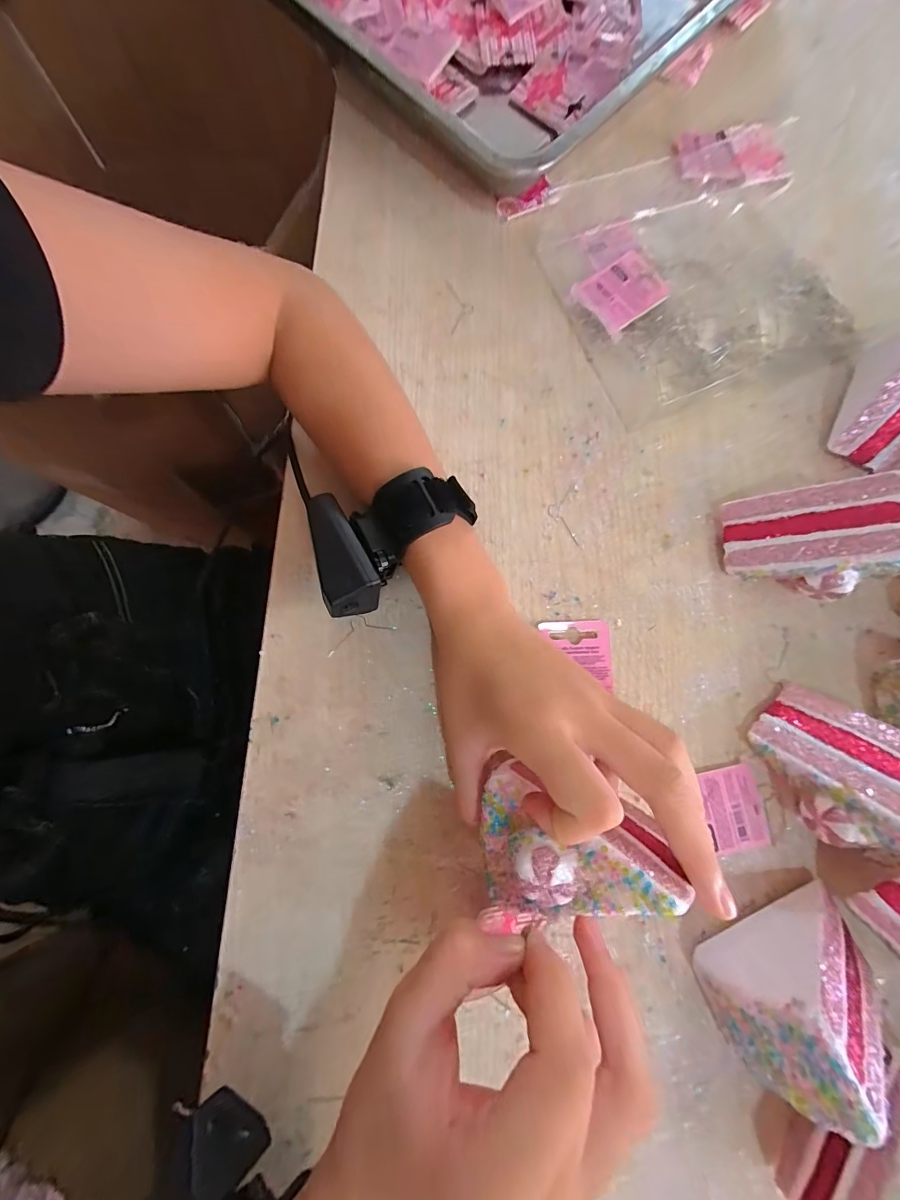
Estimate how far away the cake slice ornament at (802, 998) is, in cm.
20.5
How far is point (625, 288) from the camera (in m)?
0.310
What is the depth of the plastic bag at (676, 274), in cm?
32.1
